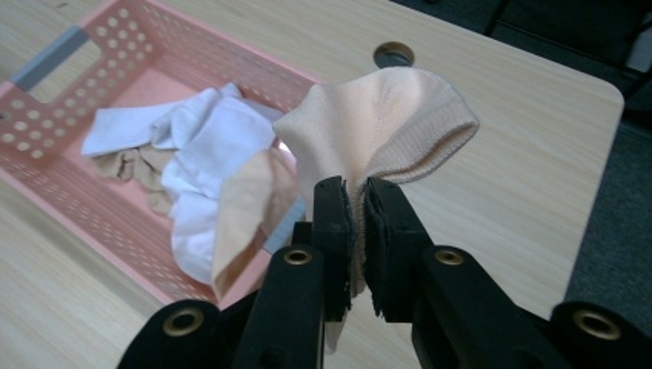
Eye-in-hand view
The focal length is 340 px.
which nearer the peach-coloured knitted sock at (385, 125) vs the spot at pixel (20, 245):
The peach-coloured knitted sock at (385, 125)
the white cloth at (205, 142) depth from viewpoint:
318 mm
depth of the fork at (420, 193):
Not in this picture
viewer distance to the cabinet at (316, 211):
Cabinet not visible
